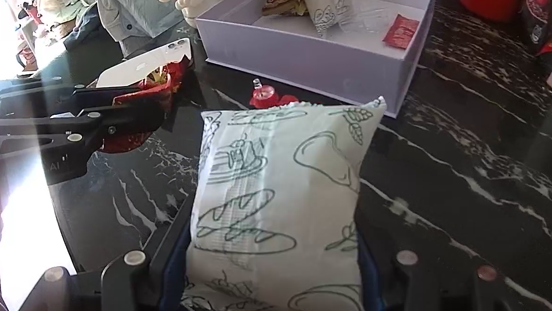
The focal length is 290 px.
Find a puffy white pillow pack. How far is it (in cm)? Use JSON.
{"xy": [273, 230], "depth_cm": 7.9}
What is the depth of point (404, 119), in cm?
23.0
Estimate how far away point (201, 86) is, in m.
0.310
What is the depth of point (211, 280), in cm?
8.0
